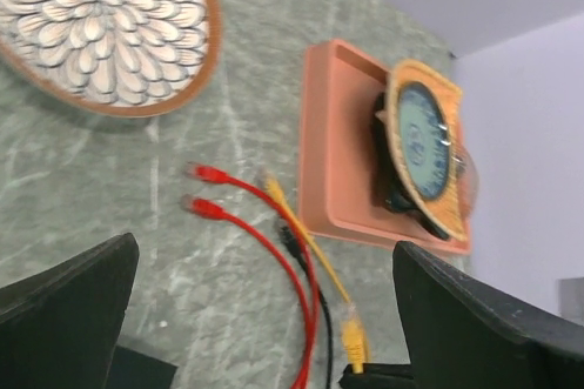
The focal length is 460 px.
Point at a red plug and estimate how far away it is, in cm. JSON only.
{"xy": [207, 173], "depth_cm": 41.5}
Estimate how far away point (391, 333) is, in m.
0.59
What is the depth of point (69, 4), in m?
0.35
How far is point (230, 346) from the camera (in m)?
0.41
